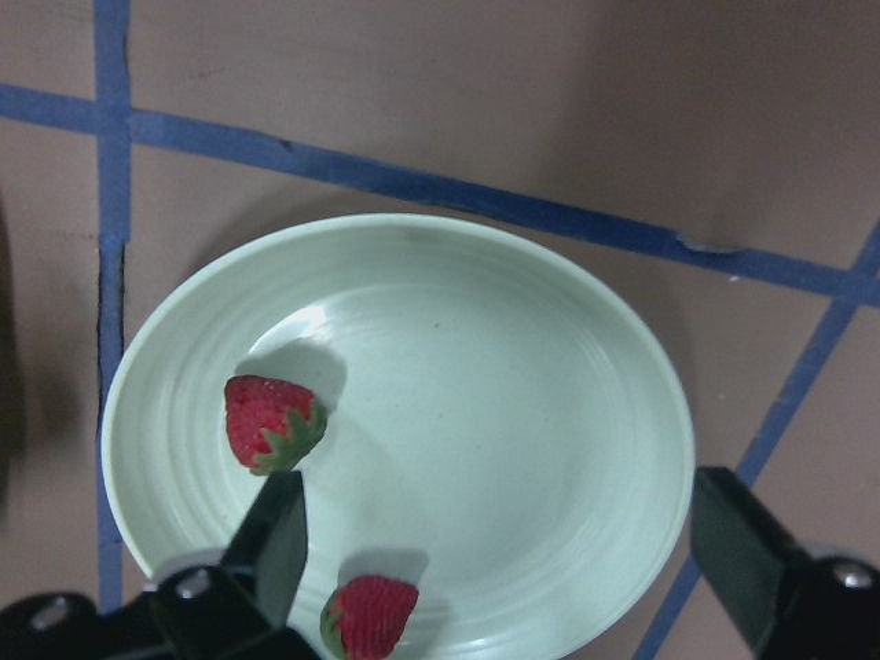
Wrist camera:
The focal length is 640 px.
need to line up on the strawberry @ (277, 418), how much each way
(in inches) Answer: 2.6 left, 0.1 up
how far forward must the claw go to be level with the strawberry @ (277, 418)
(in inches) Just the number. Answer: 1.6
